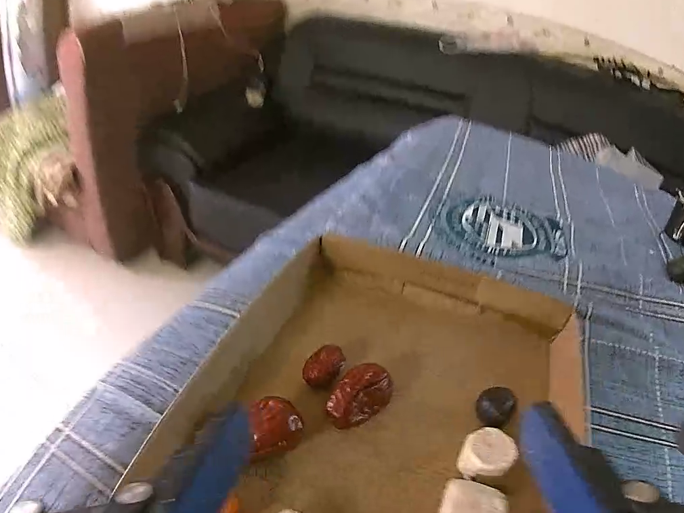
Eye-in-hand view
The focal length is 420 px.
The wrinkled red date at column 361, row 394 is roughly 0.041 m across.
Measured from the camera, the blue plaid cloth at column 462, row 192 is 0.483 m away.
The range from the camera to the wrinkled red date at column 361, row 394 is 0.224 m.
